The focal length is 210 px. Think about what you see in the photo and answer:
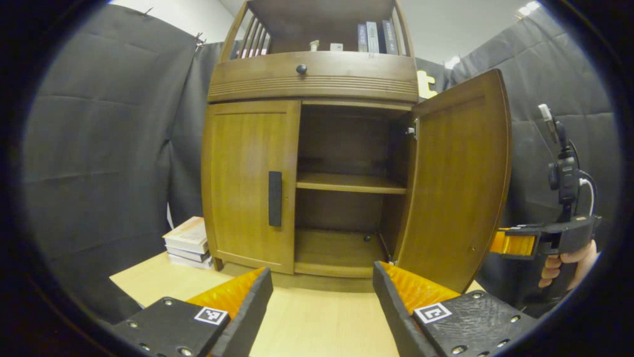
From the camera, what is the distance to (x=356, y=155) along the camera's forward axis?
0.832m

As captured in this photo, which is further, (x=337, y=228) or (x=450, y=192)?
(x=337, y=228)

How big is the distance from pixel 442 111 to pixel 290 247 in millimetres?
511

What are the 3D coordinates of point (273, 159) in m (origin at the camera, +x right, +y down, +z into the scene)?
(-0.106, -0.052, 0.480)

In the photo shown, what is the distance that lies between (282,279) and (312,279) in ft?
0.329

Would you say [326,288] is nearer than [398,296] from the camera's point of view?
No

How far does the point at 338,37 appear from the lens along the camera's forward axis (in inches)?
25.42

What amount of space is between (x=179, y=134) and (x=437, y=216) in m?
1.232

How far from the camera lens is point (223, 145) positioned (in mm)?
489

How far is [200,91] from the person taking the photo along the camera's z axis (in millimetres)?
909

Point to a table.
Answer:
(320, 330)

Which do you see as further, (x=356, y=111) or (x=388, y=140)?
(x=388, y=140)

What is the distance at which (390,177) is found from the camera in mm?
698

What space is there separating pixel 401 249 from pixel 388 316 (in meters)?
0.431

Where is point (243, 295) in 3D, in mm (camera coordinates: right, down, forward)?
(-45, 84, 100)

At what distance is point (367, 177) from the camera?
706 millimetres

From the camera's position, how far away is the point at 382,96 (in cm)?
42.1

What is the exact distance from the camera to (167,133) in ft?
2.860
